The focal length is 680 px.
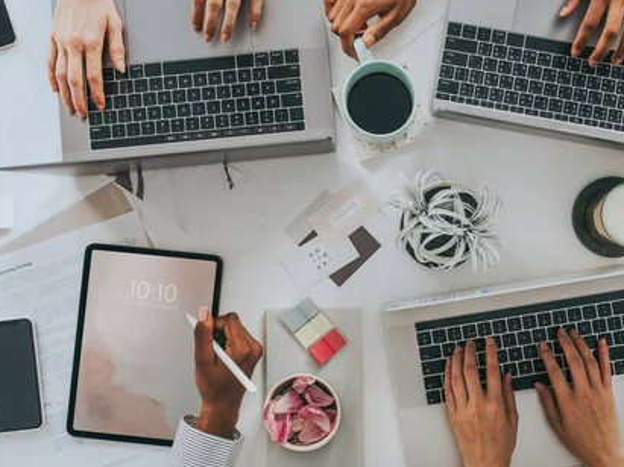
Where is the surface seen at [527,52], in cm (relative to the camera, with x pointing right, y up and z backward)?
(32, 27, -97)

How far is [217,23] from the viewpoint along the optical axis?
0.97 meters

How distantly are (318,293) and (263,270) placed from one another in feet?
0.31

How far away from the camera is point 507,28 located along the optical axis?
98 cm

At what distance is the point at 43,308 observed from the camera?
1.10 m

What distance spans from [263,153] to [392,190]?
0.21 m

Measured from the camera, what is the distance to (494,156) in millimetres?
1054

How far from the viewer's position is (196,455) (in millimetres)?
958

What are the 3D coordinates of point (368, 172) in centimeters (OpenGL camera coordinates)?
(9, 10, -106)

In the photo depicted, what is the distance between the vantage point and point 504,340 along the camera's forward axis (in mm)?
1020

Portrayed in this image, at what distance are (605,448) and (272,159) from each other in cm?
67

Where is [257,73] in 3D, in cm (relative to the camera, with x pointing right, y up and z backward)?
(-8, 23, -96)

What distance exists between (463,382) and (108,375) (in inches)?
21.4

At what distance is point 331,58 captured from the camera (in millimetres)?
1067

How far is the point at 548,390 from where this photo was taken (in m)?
1.03

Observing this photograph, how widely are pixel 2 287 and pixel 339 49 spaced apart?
2.15 ft

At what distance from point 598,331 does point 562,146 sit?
292mm

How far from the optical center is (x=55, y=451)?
109 centimetres
